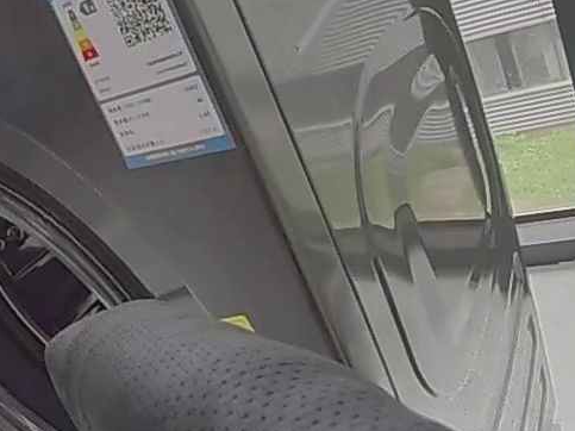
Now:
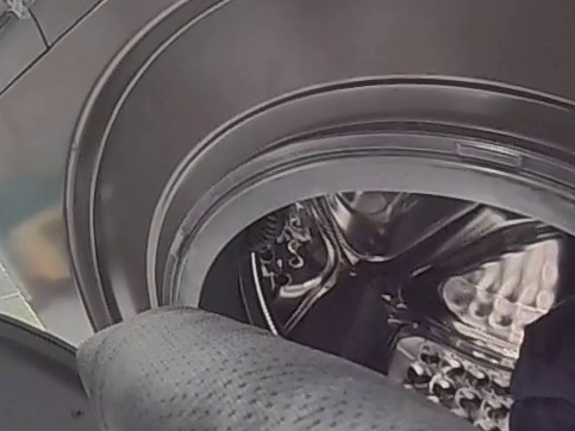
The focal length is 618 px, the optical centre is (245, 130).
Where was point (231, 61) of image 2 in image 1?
out of view
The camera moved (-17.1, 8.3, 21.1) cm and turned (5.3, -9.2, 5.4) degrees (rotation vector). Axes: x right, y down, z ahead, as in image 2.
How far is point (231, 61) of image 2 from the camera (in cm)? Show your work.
In image 1: out of view, so can't triangulate
Depth ≈ 23.9 cm
